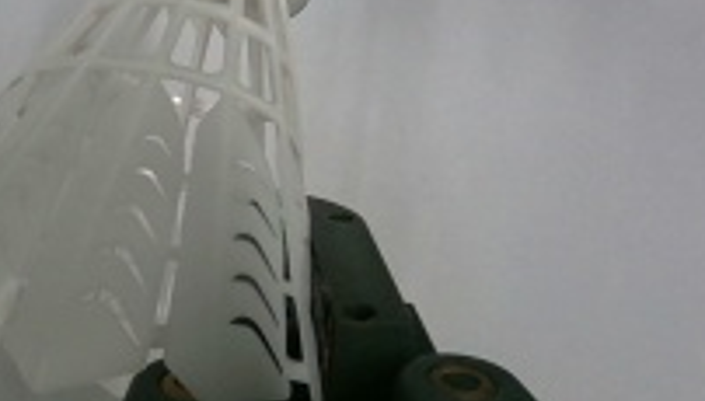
Query: What distance is the shuttlecock at (155,169) from the camera at? A rough figure will do.
Result: 78 millimeters
Query: From where this photo was taken, how far away is the spot at (75,130)? A rough figure will do.
Result: 77 millimeters
Query: Range to the spot at (54,333)? A rough figure will do.
Result: 81 millimeters
Query: State how much farther from the camera the spot at (15,43) is than the spot at (273,312). A rough figure will do.
Result: 92 millimeters
